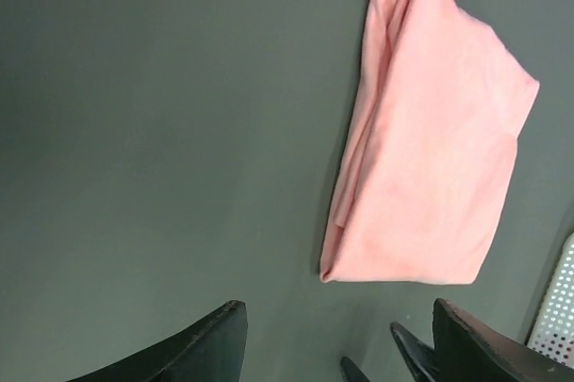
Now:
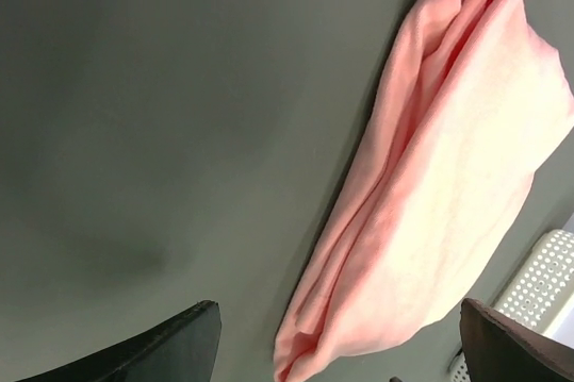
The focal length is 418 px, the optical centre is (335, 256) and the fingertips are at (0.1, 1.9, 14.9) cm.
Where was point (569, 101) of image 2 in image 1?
[522, 73]
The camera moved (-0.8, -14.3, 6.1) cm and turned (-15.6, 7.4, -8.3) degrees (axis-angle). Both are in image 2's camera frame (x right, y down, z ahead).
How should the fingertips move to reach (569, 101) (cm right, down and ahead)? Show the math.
Same point in image 1: (522, 73)
Lens distortion: small
With the camera's turn undone = (522, 73) rotated by (15.6, -7.4, 8.3) degrees = (520, -38)
Shift in y = -38 - 101 = -139 px
Pixels from centre = -38 - 256 = -294 px
Depth = (focal length × move down - pixels from centre × move ahead) / shift = (418 × (-14.3) - (-294) × 6.1) / (-139) = (-5977.4 - (-1793.4)) / (-139) = -4184 / (-139) = 30.1 cm
Right of the camera ≈ 17.1 cm
Down from the camera ≈ -11.3 cm
Offset = (right, down, depth) - fingertips = (17.1, -11.3, 30.1) - (0.1, 1.9, 14.9) = (17.0, -13.2, 15.2) cm
Between the fingers? no
